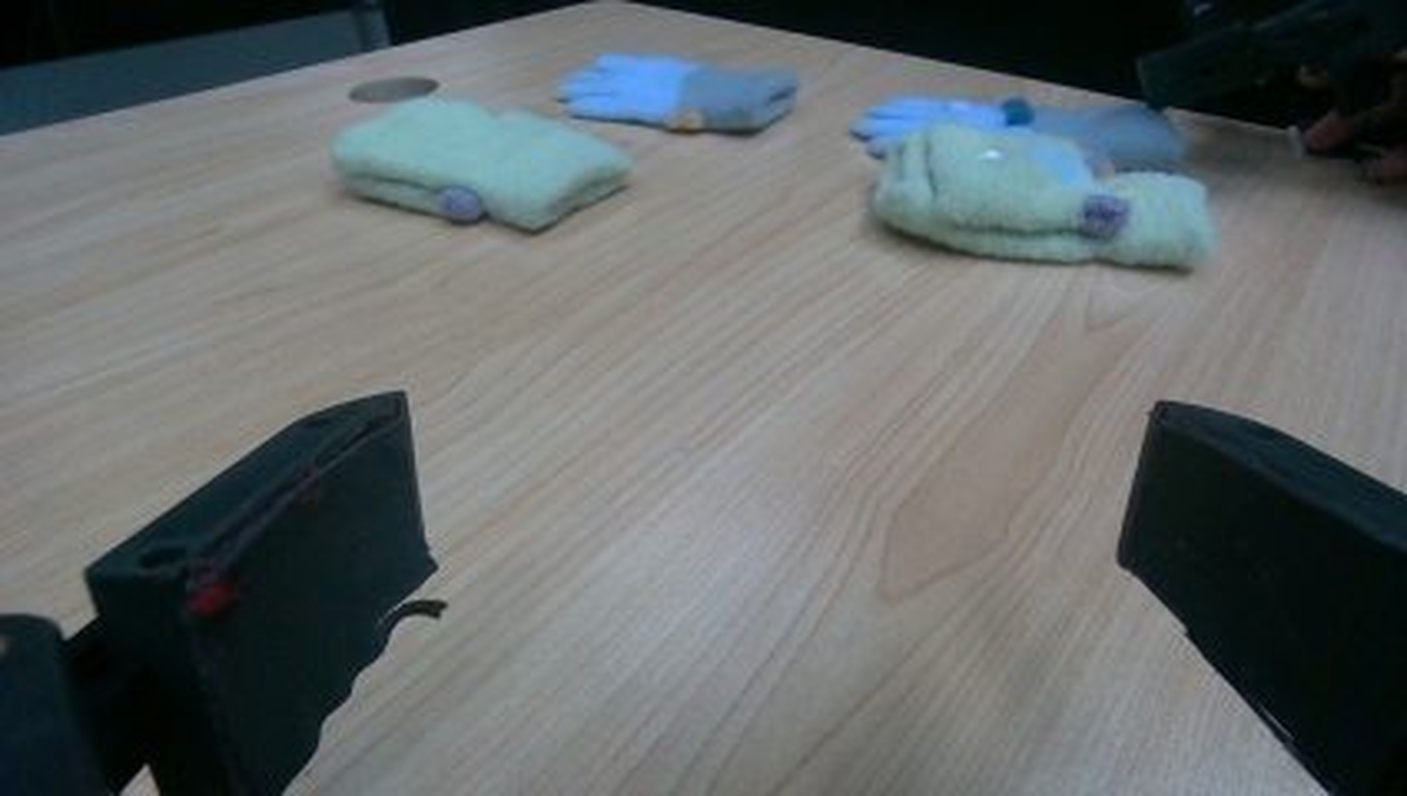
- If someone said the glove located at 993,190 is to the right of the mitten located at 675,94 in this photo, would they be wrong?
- no
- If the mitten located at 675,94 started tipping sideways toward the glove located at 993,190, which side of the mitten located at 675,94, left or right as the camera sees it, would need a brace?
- right
